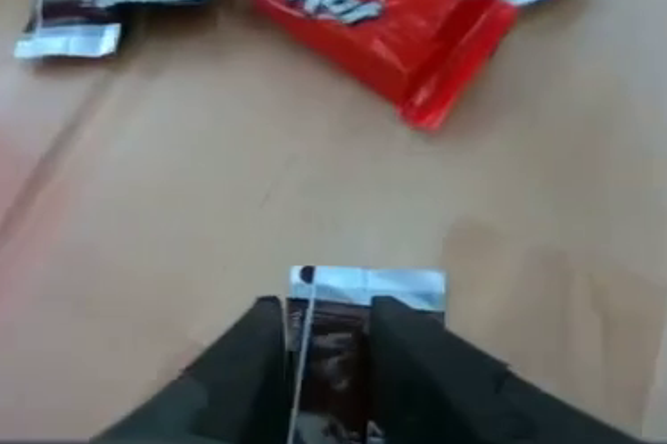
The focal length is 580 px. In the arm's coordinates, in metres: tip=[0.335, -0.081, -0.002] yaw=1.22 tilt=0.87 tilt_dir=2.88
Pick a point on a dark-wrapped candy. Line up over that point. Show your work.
Dark-wrapped candy: pixel (337, 375)
Spot straight below the gripper: (329, 321)
Gap right in the picture ≈ 0.000 m
Gap up in the picture ≈ -0.013 m
Picture right, in the arm's axes = (cos(yaw), sin(yaw)) = (cos(1.22), sin(1.22)) = (0.344, 0.939)
Picture up, in the arm's axes = (-sin(yaw), cos(yaw)) = (-0.939, 0.344)
Move = gap right * picture right + gap up * picture up = 0.000 * (0.344, 0.939) + (-0.013) * (-0.939, 0.344) = (0.012, -0.004) m
Target = tip + move = (0.335, -0.081) + (0.012, -0.004) = (0.347, -0.085) m
Length of the move = sqrt(0.012^2 + (-0.004)^2) = 0.013 m
Lined up to begin with (within 0.02 m)? 0.013 < 0.02, so yes
